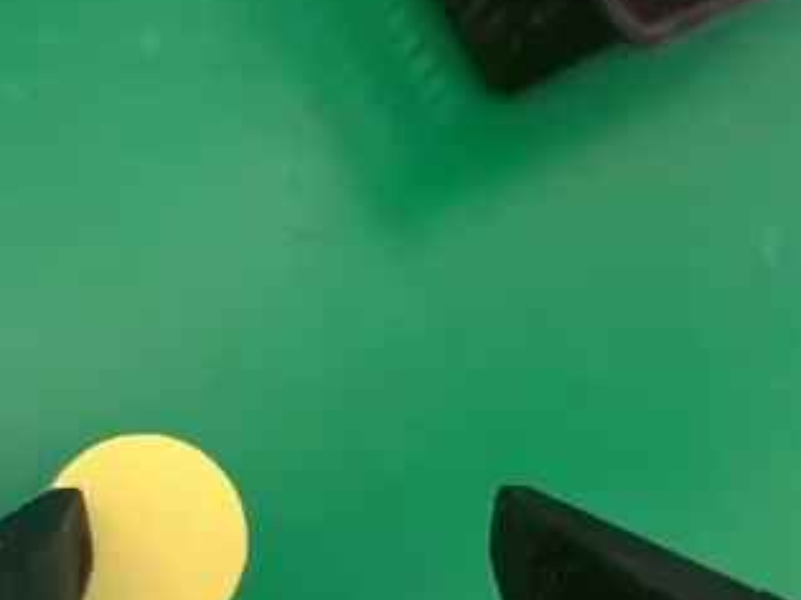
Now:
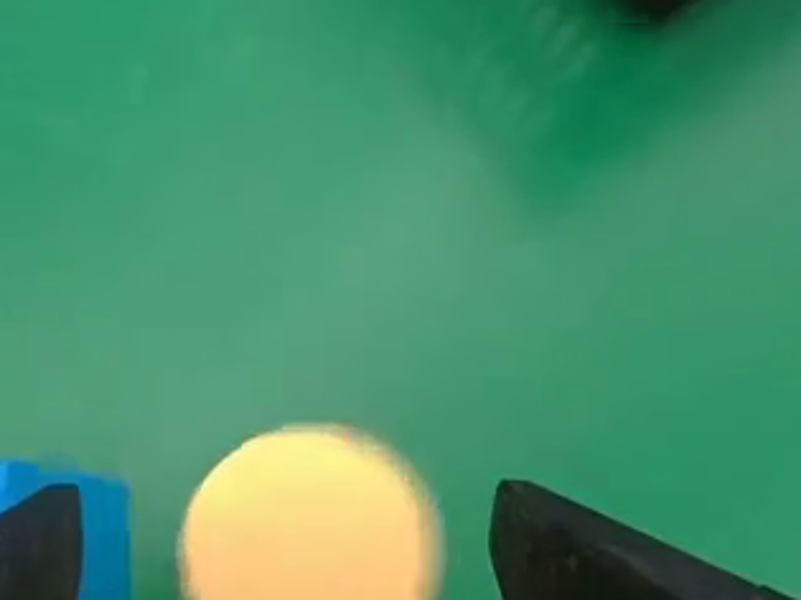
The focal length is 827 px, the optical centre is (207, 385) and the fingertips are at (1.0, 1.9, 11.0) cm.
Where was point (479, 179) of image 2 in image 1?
[344, 193]
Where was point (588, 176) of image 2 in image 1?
[435, 208]
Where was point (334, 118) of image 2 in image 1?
[228, 110]
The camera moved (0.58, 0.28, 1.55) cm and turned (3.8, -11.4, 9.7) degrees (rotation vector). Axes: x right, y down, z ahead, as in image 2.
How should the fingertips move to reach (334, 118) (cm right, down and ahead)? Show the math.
In image 1: (228, 110)
Lens distortion: small
Without the rotation = (228, 110) rotated by (-3.8, 11.4, -9.7) degrees = (350, 151)
Disparity in y = 151 − 118 = 33 px
Pixels from centre = 151 − 385 = -234 px
Depth = (focal length × move down − pixels from centre × move ahead) / disparity = (827 × 0.28 − (-234) × 1.55) / 33 = (231.56 − (-362.7)) / 33 = 594.26 / 33 = 18.0 cm
Right of the camera = (x − centre x) × depth / focal length = (334 − 207) × 18.0 / 827 = 2.8 cm
Down from the camera = (y − centre y) × depth / focal length = (118 − 385) × 18.0 / 827 = -5.8 cm
From the fingertips = (right, down, depth) − fingertips = (2.8, -5.8, 18.0) − (1.0, 1.9, 11.0) = (1.8, -7.7, 7.0) cm
Between the fingers? no
